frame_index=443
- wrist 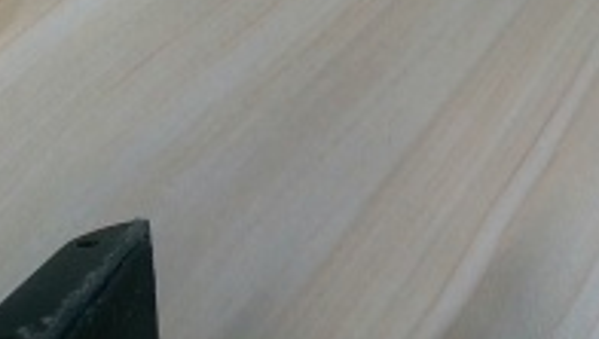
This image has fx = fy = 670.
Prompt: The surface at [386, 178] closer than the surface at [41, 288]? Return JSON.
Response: {"estimate": false}

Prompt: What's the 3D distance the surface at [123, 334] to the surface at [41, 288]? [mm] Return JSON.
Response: {"estimate_mm": 11}

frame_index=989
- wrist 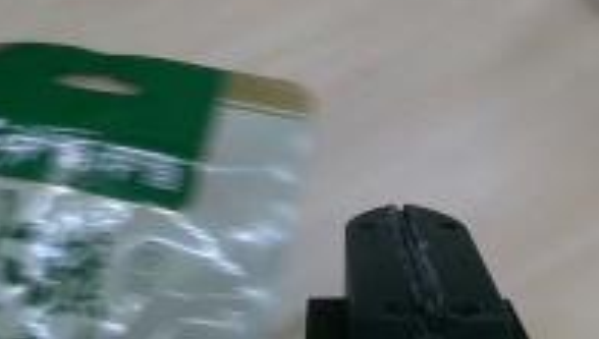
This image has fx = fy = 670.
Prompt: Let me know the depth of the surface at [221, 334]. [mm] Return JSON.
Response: {"estimate_mm": 171}

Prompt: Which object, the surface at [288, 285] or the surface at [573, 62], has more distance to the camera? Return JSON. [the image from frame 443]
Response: {"estimate": "surface at [573, 62]"}

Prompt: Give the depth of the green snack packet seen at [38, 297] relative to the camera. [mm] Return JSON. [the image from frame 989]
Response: {"estimate_mm": 172}

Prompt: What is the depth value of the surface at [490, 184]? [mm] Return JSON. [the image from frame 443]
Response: {"estimate_mm": 141}

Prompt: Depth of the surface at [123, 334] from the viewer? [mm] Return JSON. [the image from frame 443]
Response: {"estimate_mm": 81}

